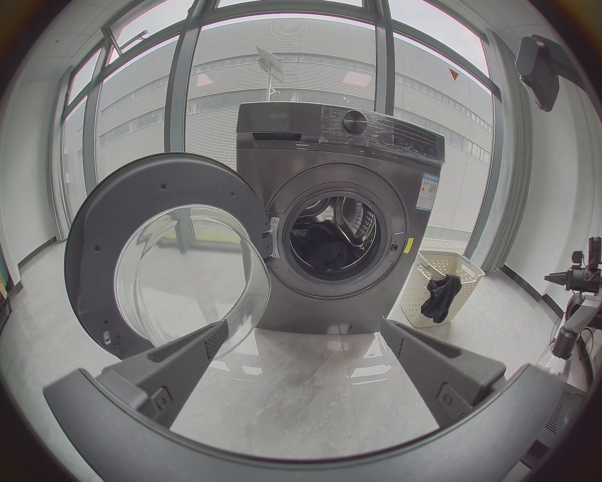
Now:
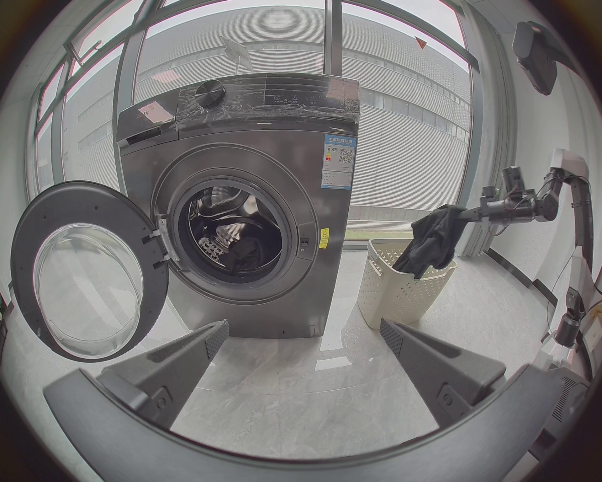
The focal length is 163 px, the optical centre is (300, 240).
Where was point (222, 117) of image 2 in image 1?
[362, 144]
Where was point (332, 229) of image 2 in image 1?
[415, 239]
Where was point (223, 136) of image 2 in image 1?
[357, 158]
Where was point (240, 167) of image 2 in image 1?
[364, 185]
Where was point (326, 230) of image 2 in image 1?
[412, 239]
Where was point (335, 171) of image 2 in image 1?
[425, 198]
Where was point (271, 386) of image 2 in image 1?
[341, 376]
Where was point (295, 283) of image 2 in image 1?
[377, 281]
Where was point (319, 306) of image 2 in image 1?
[387, 303]
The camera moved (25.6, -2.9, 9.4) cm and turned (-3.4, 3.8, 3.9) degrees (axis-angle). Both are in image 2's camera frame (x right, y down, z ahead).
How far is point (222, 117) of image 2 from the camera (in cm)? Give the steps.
Match in image 1: (362, 144)
Lens distortion: too large to triangulate
Depth ≈ 24.5 cm
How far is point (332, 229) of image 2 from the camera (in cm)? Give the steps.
Match in image 1: (415, 239)
Lens distortion: too large to triangulate
Depth ≈ 38.0 cm
